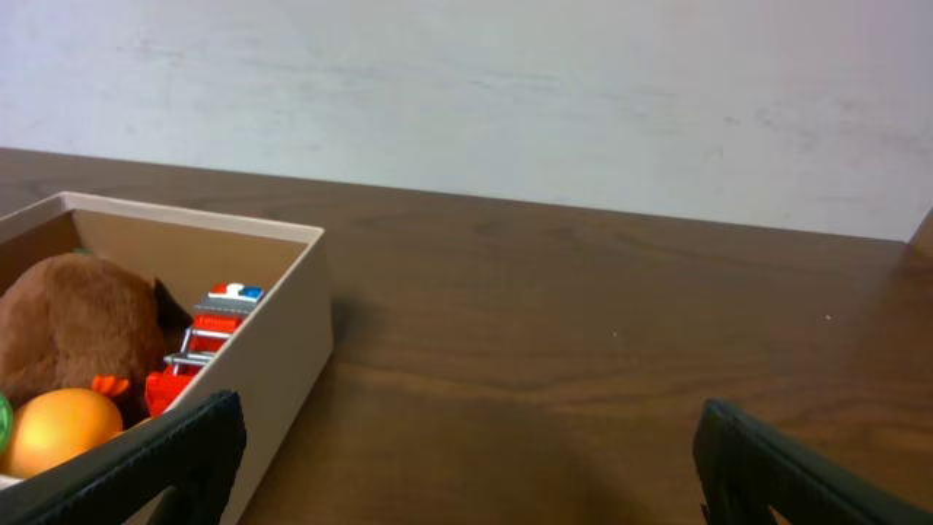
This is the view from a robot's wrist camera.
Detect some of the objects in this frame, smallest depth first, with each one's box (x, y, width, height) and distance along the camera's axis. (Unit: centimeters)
orange ball: [0, 388, 122, 90], 21.2 cm
brown plush toy: [0, 254, 190, 153], 24.0 cm
white box: [0, 192, 332, 332], 24.9 cm
red toy truck: [146, 283, 118, 134], 26.5 cm

